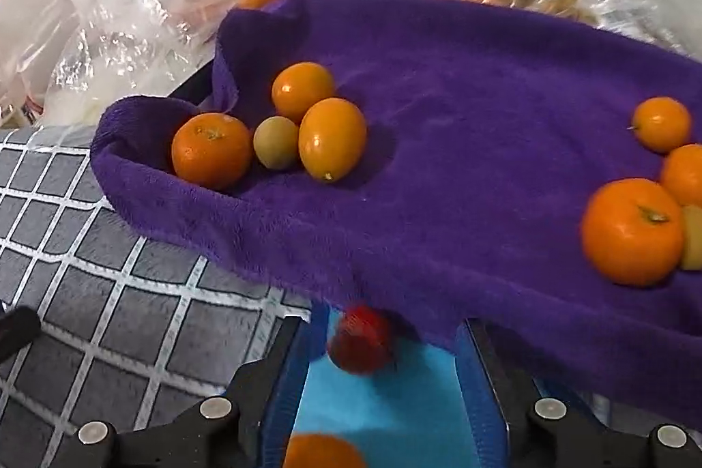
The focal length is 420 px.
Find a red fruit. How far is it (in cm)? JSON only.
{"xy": [359, 346], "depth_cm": 13.2}
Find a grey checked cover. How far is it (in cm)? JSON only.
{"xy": [147, 328], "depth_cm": 15.7}
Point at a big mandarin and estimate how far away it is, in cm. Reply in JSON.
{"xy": [632, 223], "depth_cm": 12.9}
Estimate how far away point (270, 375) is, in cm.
8.5
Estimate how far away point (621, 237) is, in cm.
13.1
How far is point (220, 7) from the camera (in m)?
0.273
